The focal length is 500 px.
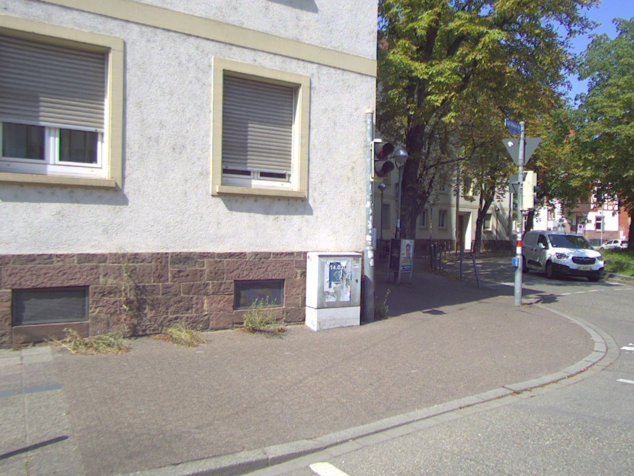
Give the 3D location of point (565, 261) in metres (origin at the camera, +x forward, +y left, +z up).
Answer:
(18.08, -8.96, -0.81)

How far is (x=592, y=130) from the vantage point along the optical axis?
26.9 metres

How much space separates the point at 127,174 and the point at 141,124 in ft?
2.07

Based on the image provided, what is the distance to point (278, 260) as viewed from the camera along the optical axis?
722 centimetres

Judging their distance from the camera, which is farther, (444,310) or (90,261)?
(444,310)

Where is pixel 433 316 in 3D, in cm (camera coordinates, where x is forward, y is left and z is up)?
(852, -199, -129)

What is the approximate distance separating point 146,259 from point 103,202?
2.78ft

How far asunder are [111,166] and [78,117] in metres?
0.68

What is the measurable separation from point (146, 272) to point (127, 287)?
0.29 meters

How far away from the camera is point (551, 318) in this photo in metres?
9.72

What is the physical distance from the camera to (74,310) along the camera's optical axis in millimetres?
5866

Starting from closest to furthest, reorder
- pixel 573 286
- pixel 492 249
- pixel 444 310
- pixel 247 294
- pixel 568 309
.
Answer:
pixel 247 294 → pixel 444 310 → pixel 568 309 → pixel 573 286 → pixel 492 249

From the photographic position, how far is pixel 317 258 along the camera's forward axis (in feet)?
24.0

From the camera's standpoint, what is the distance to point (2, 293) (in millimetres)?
5409

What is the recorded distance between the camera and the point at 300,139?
7442 mm

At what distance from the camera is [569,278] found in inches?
708

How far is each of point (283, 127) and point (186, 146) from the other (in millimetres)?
1592

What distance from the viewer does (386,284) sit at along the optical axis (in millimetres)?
13044

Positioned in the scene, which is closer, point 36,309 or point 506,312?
point 36,309

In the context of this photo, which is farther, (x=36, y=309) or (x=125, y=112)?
(x=125, y=112)

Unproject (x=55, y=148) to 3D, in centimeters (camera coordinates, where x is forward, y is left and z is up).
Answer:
(590, 315, 104)

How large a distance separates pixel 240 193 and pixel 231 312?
5.28 ft

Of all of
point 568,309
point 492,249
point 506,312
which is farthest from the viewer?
point 492,249
